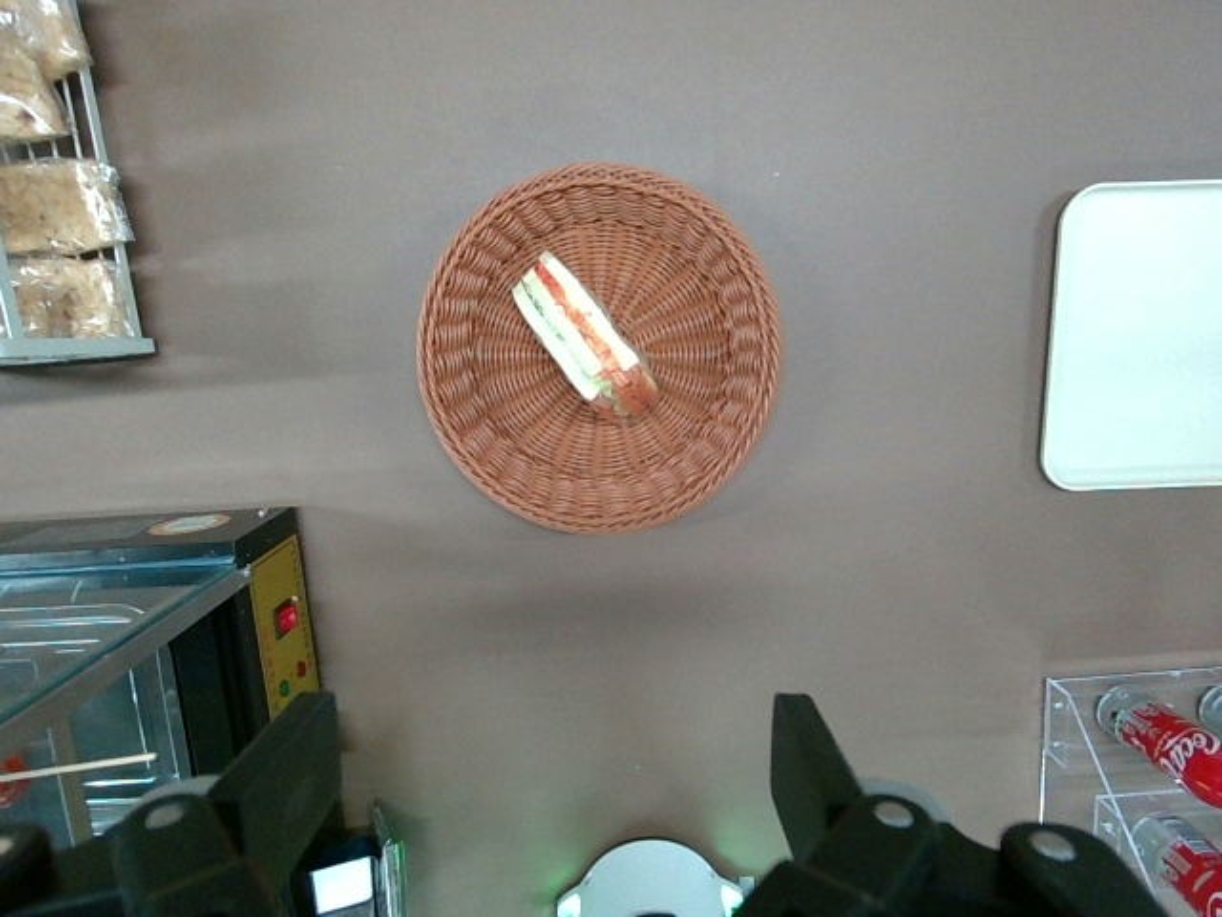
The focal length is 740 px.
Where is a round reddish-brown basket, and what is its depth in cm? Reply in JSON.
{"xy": [480, 402], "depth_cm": 64.0}
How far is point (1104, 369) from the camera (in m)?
0.652
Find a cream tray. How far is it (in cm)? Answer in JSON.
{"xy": [1146, 335], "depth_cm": 64.7}
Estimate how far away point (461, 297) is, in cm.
60.7
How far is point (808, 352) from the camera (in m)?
0.650
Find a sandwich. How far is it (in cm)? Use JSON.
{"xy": [583, 339], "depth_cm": 54.5}
